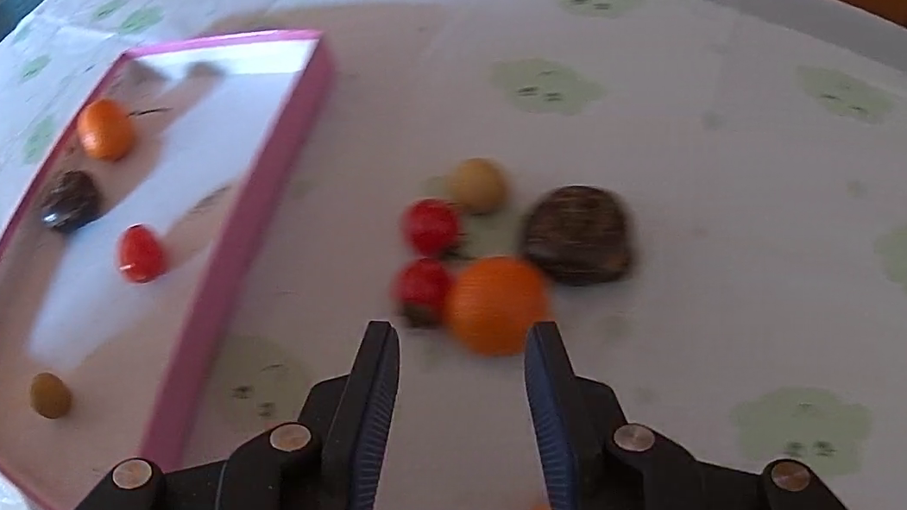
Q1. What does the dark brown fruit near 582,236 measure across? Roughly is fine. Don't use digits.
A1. two inches

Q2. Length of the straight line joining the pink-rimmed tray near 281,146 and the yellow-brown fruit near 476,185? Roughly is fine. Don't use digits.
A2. four inches

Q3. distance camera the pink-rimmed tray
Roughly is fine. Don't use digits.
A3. eleven inches

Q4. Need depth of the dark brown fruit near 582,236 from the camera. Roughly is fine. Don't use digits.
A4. eight inches

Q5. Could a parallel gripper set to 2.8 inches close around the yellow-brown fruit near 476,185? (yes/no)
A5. yes

